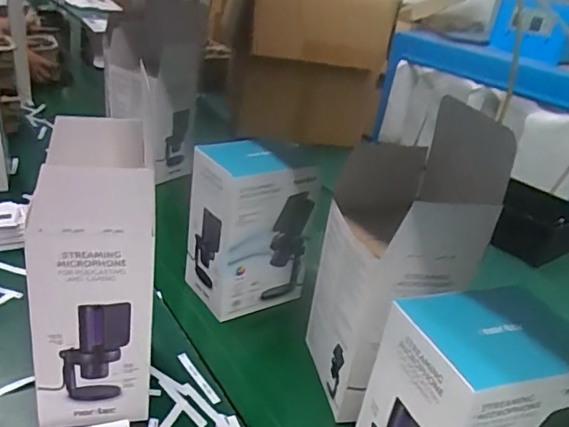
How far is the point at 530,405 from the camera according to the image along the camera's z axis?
17.04 inches

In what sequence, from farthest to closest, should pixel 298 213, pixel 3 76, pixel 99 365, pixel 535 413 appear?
pixel 3 76
pixel 298 213
pixel 99 365
pixel 535 413

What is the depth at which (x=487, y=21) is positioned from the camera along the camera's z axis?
216.7cm

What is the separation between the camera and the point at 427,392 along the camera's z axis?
44.4 cm

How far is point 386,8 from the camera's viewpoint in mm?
1378

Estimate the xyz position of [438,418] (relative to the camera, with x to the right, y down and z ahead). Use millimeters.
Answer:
(124, 166, 439)

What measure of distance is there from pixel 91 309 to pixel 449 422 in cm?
33.6

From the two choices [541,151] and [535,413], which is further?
[541,151]

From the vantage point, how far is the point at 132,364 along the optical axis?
1.814 feet

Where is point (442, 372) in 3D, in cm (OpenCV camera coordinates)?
(12.5, 12.6, 43.1)

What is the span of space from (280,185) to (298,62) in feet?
2.402

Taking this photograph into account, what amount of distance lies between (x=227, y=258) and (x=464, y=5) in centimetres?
175.3

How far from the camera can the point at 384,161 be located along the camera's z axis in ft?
2.179

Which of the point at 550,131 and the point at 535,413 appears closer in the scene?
the point at 535,413

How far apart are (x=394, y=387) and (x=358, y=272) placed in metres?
0.136

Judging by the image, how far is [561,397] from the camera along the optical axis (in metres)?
0.443

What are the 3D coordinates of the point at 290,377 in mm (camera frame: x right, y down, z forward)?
(9, 247, 801)

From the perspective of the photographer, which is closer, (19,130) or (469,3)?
(19,130)

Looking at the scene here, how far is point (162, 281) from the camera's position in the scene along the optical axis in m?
0.991

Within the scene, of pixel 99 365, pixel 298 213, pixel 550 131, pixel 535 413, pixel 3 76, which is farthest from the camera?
pixel 550 131

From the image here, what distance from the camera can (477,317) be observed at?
18.84 inches

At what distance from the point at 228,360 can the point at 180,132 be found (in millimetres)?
567
